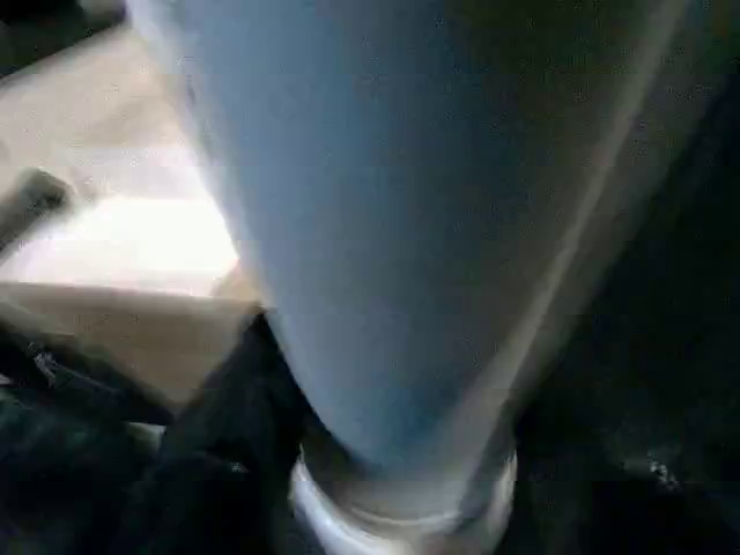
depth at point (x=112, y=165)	28 cm
